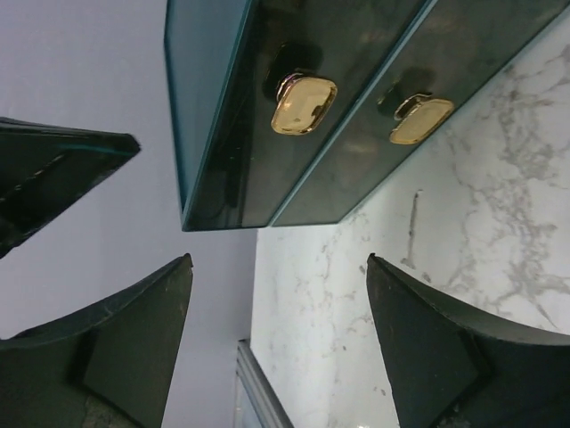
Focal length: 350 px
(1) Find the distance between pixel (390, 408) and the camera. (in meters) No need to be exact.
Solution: About 0.31 m.
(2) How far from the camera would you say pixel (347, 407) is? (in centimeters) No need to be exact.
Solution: It's roughly 37 cm from the lens.
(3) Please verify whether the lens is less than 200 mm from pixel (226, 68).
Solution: Yes
